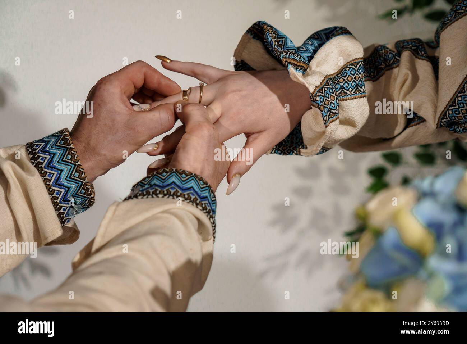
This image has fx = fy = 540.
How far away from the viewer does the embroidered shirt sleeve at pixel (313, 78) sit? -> Its depth is about 53.0 centimeters.
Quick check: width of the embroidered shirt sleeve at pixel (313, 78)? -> 14.5 centimeters wide.
